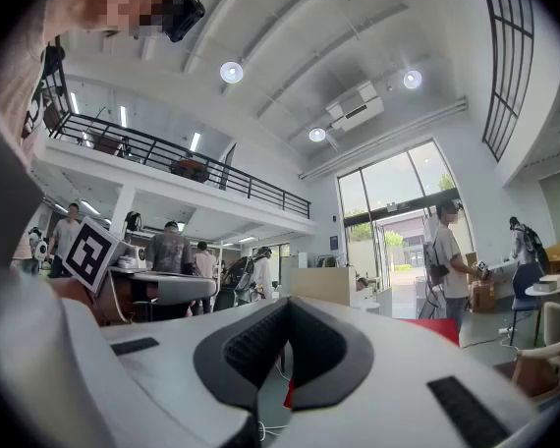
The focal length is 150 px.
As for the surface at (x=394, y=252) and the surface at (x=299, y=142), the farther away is the surface at (x=299, y=142).
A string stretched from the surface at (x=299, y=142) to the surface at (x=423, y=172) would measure 3.74 m.
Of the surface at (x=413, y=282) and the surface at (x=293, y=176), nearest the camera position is the surface at (x=413, y=282).
